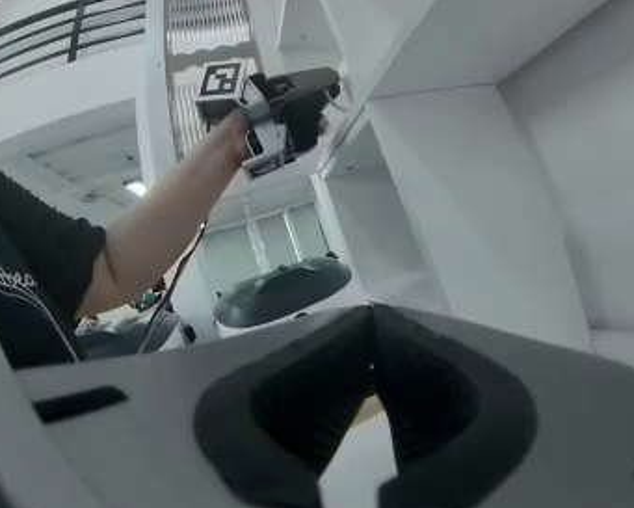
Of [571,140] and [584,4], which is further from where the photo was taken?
[571,140]

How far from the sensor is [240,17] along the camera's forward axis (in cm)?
51.6

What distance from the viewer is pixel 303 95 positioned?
0.338 m

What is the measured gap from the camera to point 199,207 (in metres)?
0.358

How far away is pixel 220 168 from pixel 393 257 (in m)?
0.357

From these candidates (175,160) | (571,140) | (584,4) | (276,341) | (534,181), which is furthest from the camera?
(175,160)

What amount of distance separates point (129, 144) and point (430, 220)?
3.105 metres

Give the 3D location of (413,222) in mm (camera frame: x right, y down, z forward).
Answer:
(98, -30, 275)

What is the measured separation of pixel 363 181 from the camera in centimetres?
53.9

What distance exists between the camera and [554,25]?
0.163 metres

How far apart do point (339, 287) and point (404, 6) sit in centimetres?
83.5

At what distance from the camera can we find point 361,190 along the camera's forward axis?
1.764ft

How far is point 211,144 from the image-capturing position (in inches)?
13.34

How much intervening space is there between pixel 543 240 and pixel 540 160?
118 millimetres

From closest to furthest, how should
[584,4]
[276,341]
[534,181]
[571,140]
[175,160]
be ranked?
[276,341], [584,4], [571,140], [534,181], [175,160]

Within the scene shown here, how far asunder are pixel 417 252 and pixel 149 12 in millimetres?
839

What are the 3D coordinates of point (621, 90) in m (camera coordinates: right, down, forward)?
(0.328, -0.154, 0.157)

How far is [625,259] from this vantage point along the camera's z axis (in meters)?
0.238

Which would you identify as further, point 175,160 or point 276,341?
point 175,160

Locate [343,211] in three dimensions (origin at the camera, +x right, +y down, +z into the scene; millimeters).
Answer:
(48, -80, 530)

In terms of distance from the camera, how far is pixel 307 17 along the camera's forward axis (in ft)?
1.479

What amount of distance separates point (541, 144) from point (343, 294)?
0.774m

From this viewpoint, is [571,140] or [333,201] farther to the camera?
[333,201]
